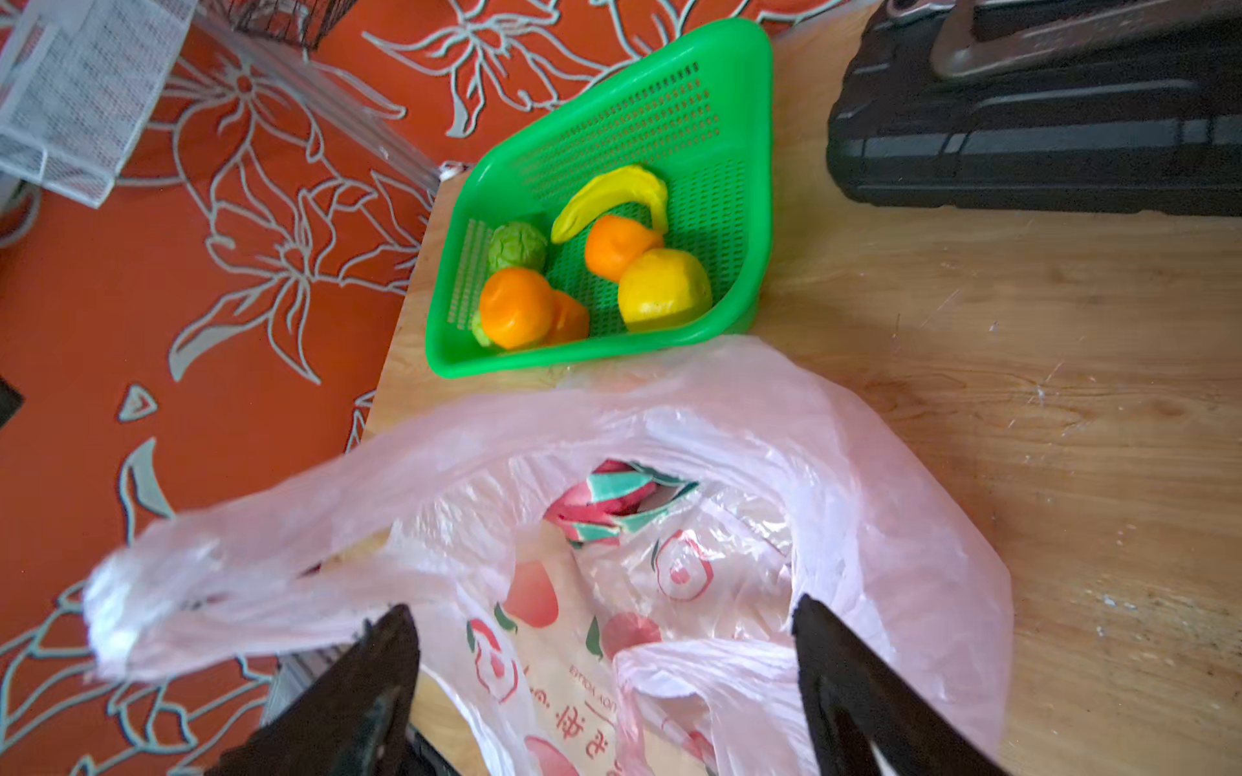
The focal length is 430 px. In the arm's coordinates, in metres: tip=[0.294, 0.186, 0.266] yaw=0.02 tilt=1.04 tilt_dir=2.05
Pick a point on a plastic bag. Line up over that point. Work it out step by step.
Plastic bag: pixel (838, 521)
Going straight down, the gripper lands at: (835, 592)
Offset right in the image ≈ 0.026 m
Offset up in the image ≈ 0.031 m
Image right, in the arm's axes = (cos(yaw), sin(yaw)) = (cos(0.02), sin(0.02)) = (1.000, 0.020)
Image up, in the arm's axes = (-sin(yaw), cos(yaw)) = (-0.020, 1.000)
Move = offset right * image right + offset up * image up = 0.026 * (1.000, 0.020) + 0.031 * (-0.020, 1.000) = (0.025, 0.032) m
Target = tip + move = (0.294, 0.186) + (0.025, 0.032) = (0.319, 0.218) m
Length of the move = sqrt(0.025^2 + 0.032^2) = 0.041 m
Lined up before moving (within 0.02 m)? 0.041 >= 0.02, so no
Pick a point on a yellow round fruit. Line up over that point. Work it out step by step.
Yellow round fruit: pixel (666, 286)
Going straight down, the gripper lands at: (835, 592)
Offset right in the image ≈ -0.065 m
Offset up in the image ≈ 0.201 m
Image right, in the arm's axes = (cos(yaw), sin(yaw)) = (cos(0.02), sin(0.02)) = (1.000, 0.020)
Image up, in the arm's axes = (-sin(yaw), cos(yaw)) = (-0.020, 1.000)
Move = offset right * image right + offset up * image up = -0.065 * (1.000, 0.020) + 0.201 * (-0.020, 1.000) = (-0.069, 0.200) m
Target = tip + move = (0.294, 0.186) + (-0.069, 0.200) = (0.225, 0.386) m
Length of the move = sqrt((-0.069)^2 + 0.200^2) = 0.212 m
Lined up before moving (within 0.02 m)? 0.212 >= 0.02, so no
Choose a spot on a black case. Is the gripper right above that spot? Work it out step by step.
Black case: pixel (1110, 130)
Going straight down, the gripper lands at: (835, 592)
Offset right in the image ≈ 0.175 m
Offset up in the image ≈ 0.197 m
Image right, in the arm's axes = (cos(yaw), sin(yaw)) = (cos(0.02), sin(0.02)) = (1.000, 0.020)
Image up, in the arm's axes = (-sin(yaw), cos(yaw)) = (-0.020, 1.000)
Move = offset right * image right + offset up * image up = 0.175 * (1.000, 0.020) + 0.197 * (-0.020, 1.000) = (0.171, 0.201) m
Target = tip + move = (0.294, 0.186) + (0.171, 0.201) = (0.465, 0.387) m
Length of the move = sqrt(0.171^2 + 0.201^2) = 0.264 m
Lined up (within 0.02 m)? 0.264 >= 0.02, so no
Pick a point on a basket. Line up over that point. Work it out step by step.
Basket: pixel (679, 117)
Going straight down, the gripper lands at: (835, 592)
Offset right in the image ≈ -0.050 m
Offset up in the image ≈ 0.391 m
Image right, in the arm's axes = (cos(yaw), sin(yaw)) = (cos(0.02), sin(0.02)) = (1.000, 0.020)
Image up, in the arm's axes = (-sin(yaw), cos(yaw)) = (-0.020, 1.000)
Move = offset right * image right + offset up * image up = -0.050 * (1.000, 0.020) + 0.391 * (-0.020, 1.000) = (-0.058, 0.390) m
Target = tip + move = (0.294, 0.186) + (-0.058, 0.390) = (0.236, 0.576) m
Length of the move = sqrt((-0.058)^2 + 0.390^2) = 0.394 m
Lined up before moving (within 0.02 m)? 0.394 >= 0.02, so no
